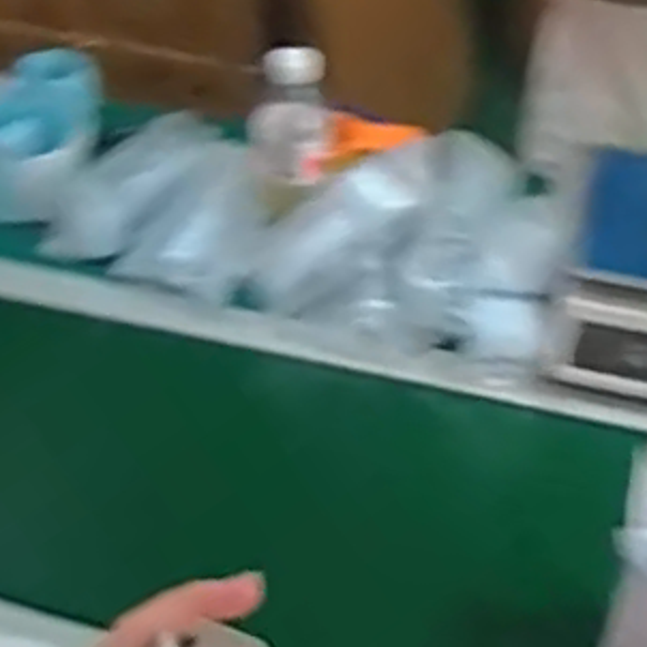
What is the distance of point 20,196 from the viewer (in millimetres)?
1225

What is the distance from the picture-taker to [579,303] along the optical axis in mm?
1033

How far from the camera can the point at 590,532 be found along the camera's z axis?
1235 millimetres

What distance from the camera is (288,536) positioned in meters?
1.298

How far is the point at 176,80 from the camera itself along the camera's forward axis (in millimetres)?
1976

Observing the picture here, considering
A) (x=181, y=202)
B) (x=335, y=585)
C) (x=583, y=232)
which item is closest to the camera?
(x=583, y=232)

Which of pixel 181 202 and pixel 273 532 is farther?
pixel 273 532

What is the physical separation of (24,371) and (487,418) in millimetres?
486

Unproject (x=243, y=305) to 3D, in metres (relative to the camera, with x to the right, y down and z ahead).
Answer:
(-0.076, -0.017, 1.123)

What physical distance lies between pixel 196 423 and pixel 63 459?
14.8cm

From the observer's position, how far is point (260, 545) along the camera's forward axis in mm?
1299

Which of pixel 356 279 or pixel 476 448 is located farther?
pixel 476 448

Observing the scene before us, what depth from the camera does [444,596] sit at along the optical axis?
127.1cm

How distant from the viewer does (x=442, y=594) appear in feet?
4.169

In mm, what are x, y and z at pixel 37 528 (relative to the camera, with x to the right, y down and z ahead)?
(-307, 219, 1287)

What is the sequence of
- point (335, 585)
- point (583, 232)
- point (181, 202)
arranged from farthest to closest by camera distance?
point (335, 585) > point (181, 202) > point (583, 232)

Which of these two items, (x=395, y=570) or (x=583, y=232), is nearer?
(x=583, y=232)

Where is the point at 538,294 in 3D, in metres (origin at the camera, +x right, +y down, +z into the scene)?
(0.186, -0.026, 1.057)

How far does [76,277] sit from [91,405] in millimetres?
172

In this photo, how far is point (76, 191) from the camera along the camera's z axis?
1220mm

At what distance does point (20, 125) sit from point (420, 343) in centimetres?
48.6

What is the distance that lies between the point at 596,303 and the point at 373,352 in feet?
0.655

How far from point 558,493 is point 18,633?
59.2 centimetres
